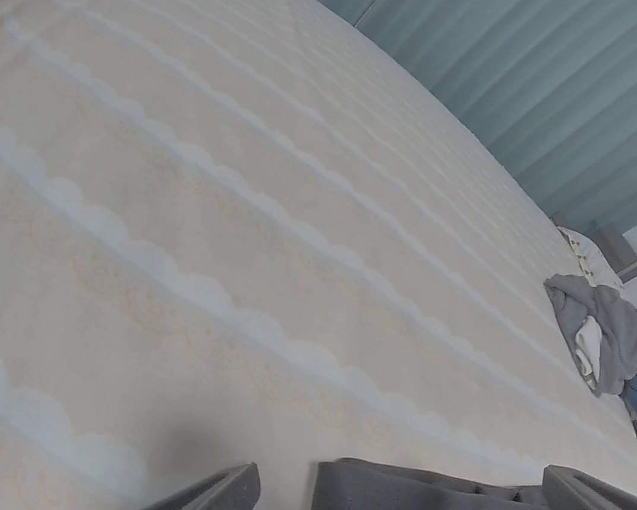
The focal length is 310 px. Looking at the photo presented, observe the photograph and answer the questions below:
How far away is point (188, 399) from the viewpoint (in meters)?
0.107

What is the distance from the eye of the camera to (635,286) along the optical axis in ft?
3.112

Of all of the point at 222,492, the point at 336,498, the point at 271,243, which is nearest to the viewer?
the point at 222,492

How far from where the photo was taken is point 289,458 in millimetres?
107

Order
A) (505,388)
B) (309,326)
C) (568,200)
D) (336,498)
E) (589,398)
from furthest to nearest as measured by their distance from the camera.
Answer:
(568,200) > (589,398) > (505,388) > (309,326) > (336,498)

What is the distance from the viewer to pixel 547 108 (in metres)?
1.076

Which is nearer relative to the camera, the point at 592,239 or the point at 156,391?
the point at 156,391

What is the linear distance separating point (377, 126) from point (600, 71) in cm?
132.5

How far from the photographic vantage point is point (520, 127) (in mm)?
1166

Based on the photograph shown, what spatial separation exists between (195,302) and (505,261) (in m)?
0.400

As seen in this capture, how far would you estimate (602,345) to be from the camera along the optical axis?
1.083 ft

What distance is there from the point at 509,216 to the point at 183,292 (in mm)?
635

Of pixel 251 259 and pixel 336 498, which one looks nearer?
pixel 336 498

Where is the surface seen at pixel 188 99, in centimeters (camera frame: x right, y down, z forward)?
(-9.8, -11.5, 22.2)

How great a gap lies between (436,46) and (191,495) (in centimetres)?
148.7

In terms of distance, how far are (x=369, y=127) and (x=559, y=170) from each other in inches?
53.45

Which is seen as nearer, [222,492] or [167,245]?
[222,492]

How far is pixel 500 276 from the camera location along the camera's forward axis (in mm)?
340

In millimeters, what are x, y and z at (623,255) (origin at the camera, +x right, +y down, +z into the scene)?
(1494, -83, 1083)

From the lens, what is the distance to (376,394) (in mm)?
147

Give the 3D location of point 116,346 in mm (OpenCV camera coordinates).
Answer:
(-77, 30, 106)

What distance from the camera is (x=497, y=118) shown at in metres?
1.189

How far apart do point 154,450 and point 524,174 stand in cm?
162.9
